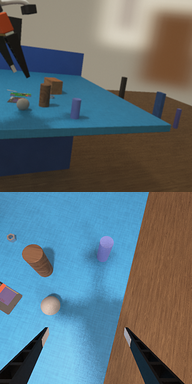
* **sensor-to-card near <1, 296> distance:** 0.289 m.
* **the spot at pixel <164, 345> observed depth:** 1.172 m.
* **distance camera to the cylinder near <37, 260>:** 0.232 m.
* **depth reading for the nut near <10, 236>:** 0.325 m.
